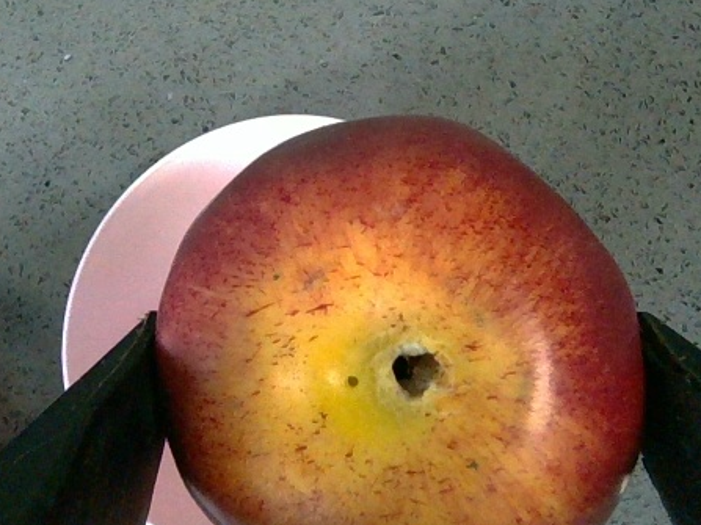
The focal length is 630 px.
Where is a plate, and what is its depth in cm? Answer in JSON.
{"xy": [126, 260], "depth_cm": 18.3}
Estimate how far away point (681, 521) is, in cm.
7.9
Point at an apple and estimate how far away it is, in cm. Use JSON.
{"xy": [399, 337], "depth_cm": 7.5}
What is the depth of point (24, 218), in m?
0.233
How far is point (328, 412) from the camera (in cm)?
7.5
